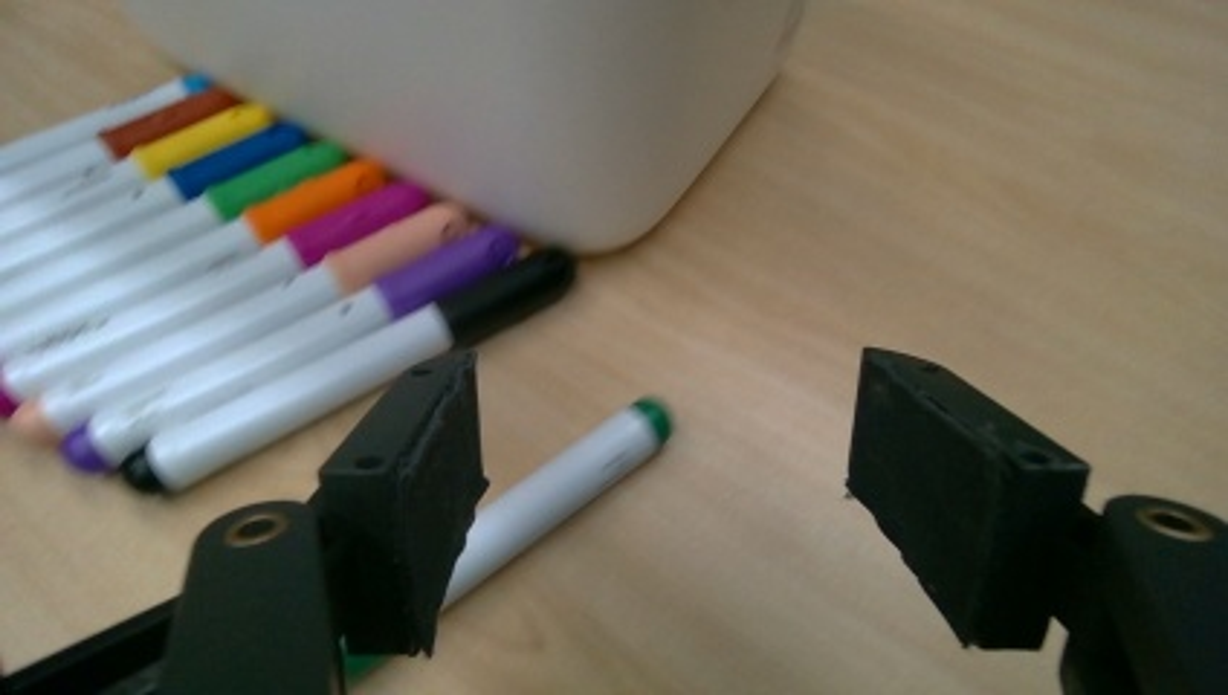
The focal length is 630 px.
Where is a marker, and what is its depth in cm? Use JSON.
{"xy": [209, 441], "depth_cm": 16.6}
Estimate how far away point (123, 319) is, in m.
0.183
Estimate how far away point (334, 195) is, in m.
0.212
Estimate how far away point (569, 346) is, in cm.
20.0
